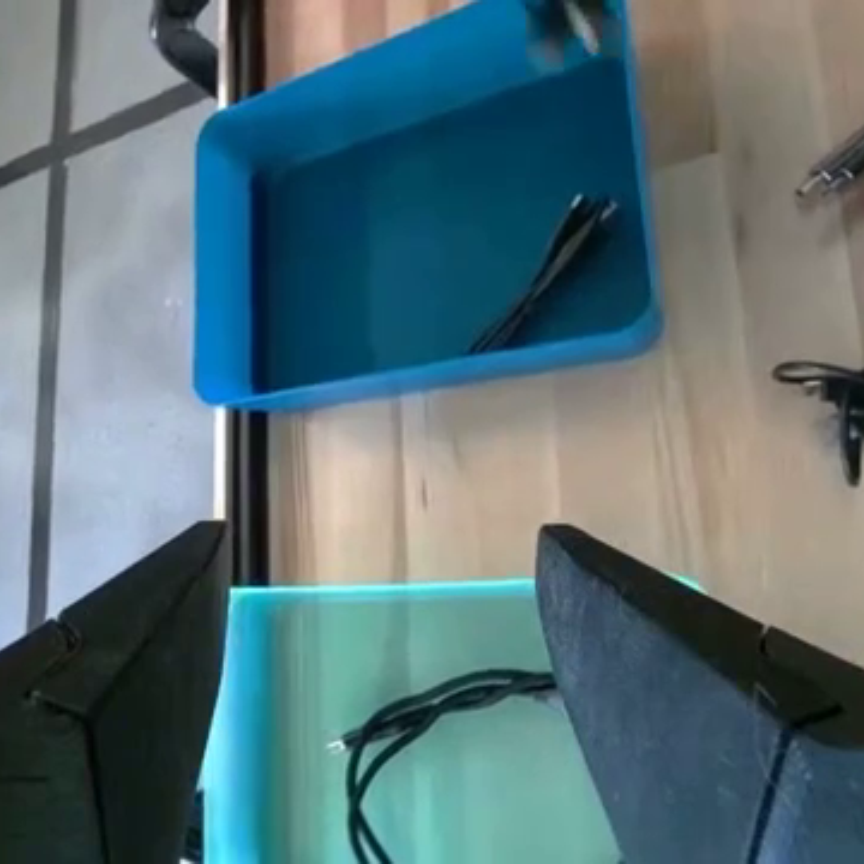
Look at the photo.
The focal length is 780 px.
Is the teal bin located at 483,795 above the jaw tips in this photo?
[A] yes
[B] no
B
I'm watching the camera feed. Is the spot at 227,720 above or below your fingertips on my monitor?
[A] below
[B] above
A
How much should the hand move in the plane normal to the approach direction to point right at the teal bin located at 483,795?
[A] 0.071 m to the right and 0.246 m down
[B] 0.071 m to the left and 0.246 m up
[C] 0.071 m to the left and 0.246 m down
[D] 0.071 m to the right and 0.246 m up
A
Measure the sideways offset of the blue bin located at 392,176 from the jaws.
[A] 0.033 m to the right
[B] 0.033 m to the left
A
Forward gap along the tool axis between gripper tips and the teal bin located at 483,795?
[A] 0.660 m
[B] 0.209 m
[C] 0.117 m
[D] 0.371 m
B
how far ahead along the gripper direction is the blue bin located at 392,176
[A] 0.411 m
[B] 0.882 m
A
